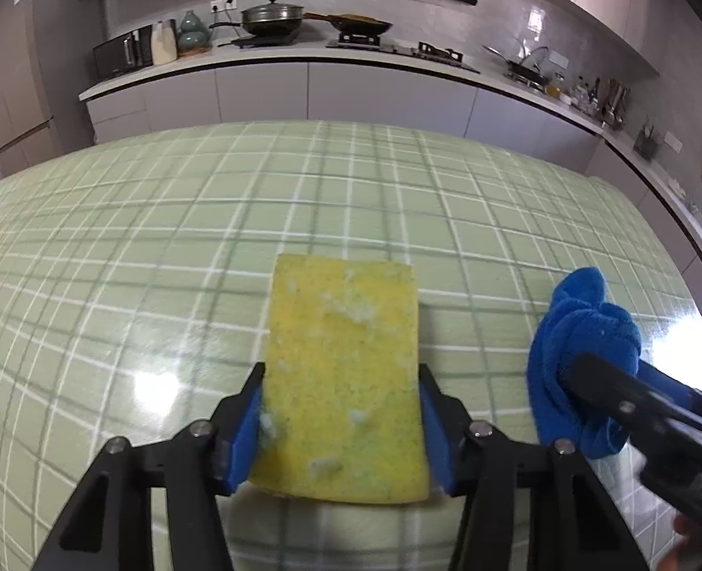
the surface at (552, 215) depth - 248 millimetres
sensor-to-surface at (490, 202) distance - 240 millimetres
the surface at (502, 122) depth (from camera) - 1208 millimetres
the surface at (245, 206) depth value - 201 millimetres
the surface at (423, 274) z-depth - 178 millimetres
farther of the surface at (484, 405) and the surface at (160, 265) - the surface at (160, 265)
